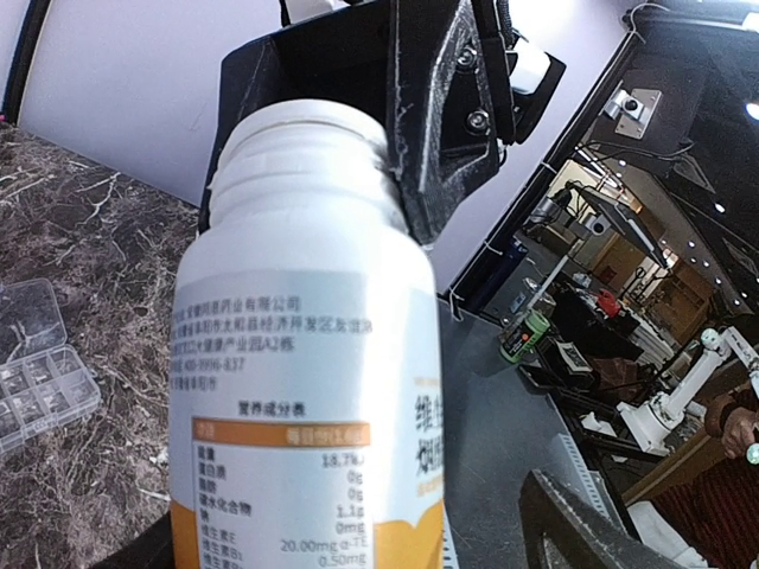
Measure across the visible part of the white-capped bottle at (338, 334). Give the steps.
True size: about 4.4 cm
Opposite edges: (172, 334), (437, 334)
Size in pixels = 437 - 172 = 265 px
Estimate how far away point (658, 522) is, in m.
0.642
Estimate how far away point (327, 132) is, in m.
0.068
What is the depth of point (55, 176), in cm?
47.2
